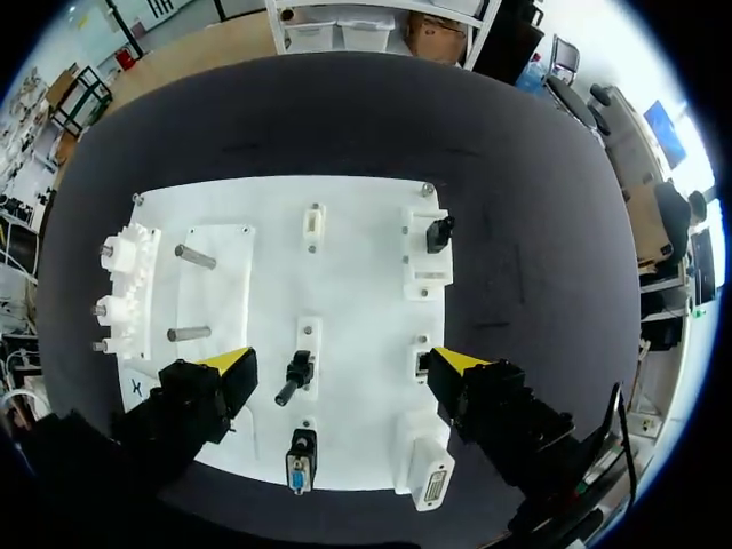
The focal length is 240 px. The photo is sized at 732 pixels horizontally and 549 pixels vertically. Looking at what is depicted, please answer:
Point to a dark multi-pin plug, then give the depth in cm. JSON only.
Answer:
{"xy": [300, 463], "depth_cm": 10.0}

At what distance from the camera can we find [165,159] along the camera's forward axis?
188 millimetres

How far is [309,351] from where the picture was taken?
13.7cm

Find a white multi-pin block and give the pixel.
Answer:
(435, 482)

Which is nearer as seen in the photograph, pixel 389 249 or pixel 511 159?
pixel 389 249

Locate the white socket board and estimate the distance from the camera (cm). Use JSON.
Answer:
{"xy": [356, 287], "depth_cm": 16.3}

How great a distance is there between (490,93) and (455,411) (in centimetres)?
35.6

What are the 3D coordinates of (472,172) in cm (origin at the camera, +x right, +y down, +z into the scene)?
(11.2, -8.9, 19.4)

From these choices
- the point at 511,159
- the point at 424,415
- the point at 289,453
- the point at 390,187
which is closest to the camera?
the point at 289,453

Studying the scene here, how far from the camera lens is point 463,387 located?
0.07 m

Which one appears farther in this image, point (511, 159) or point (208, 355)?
point (511, 159)

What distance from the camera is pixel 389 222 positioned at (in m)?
0.17

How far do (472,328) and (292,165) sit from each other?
199 mm

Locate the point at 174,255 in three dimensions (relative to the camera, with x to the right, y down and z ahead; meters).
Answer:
(-0.149, -0.010, 0.162)

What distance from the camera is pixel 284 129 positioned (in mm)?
196

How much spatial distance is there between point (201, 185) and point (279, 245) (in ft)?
0.33

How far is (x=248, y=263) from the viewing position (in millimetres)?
160

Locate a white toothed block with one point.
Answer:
[124, 276]

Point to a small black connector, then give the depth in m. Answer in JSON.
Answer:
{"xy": [299, 371], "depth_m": 0.113}

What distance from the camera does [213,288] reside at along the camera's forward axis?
0.15 m

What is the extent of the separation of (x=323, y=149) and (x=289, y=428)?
226 mm

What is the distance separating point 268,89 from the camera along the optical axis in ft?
0.68
